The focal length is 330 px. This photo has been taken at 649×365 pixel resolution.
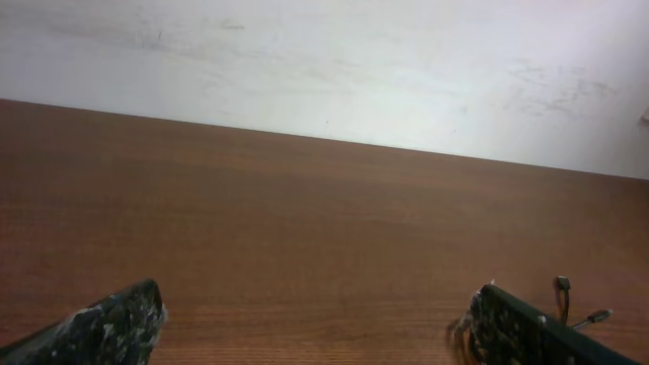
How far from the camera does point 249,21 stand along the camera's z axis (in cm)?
52.1

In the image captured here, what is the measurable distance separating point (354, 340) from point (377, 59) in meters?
0.468

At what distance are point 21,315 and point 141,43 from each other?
426 mm

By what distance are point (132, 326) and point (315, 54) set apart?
1.788ft

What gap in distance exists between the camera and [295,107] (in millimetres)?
604

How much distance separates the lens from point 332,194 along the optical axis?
18.58 inches

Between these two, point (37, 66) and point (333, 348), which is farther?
point (37, 66)

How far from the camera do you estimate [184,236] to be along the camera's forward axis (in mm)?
344

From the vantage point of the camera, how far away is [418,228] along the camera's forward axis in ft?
1.445

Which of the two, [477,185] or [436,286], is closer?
[436,286]

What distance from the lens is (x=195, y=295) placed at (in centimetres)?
28.6

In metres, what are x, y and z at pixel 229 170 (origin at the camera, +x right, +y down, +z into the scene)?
(-0.137, -0.018, 0.473)

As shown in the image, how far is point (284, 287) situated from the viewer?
31.3 centimetres

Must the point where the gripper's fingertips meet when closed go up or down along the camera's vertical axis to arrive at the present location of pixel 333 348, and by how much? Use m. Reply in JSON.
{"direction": "down", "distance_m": 0.101}

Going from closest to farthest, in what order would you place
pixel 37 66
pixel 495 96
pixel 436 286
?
pixel 436 286 < pixel 37 66 < pixel 495 96

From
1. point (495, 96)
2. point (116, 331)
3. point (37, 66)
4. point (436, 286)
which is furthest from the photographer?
point (495, 96)

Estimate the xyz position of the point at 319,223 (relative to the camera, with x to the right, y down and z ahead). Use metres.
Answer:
(-0.006, 0.050, 0.408)

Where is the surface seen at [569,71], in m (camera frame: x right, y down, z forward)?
(0.480, -0.220, 0.639)

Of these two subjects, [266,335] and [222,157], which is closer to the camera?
[266,335]

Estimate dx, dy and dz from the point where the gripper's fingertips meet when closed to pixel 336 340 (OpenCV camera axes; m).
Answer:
(0.010, 0.098, 0.180)

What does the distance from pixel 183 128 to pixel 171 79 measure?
0.269 ft

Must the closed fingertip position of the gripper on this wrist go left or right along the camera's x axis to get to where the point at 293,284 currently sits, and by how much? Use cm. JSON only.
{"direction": "left", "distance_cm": 3.0}

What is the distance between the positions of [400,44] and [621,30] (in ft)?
1.412

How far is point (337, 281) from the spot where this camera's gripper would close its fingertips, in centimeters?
24.6

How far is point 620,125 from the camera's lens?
0.720m

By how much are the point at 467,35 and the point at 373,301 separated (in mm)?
501

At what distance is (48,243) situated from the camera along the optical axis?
301mm
